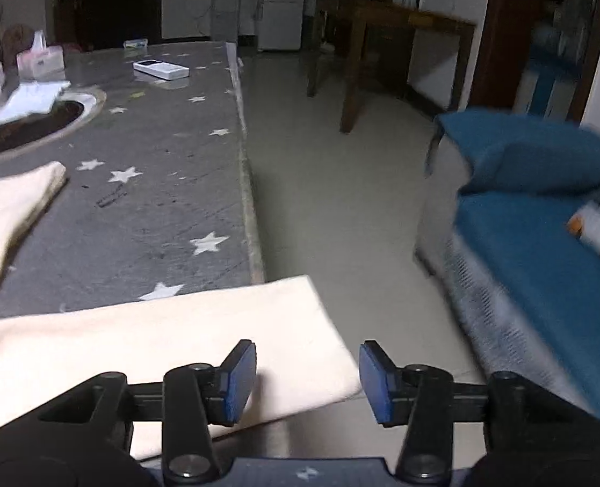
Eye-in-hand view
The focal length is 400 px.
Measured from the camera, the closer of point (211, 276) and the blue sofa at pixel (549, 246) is point (211, 276).
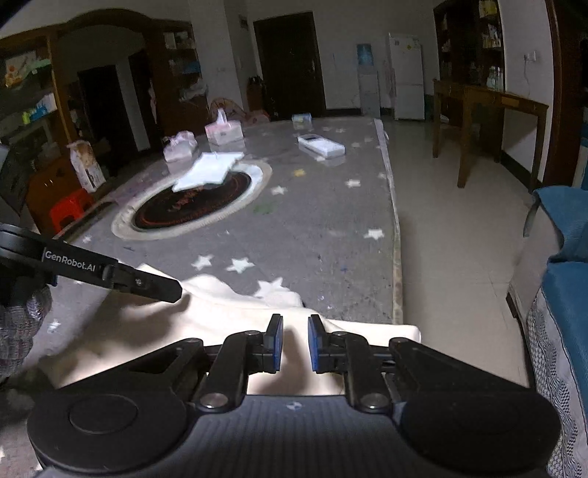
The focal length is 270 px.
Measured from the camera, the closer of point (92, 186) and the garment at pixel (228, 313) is the garment at pixel (228, 313).
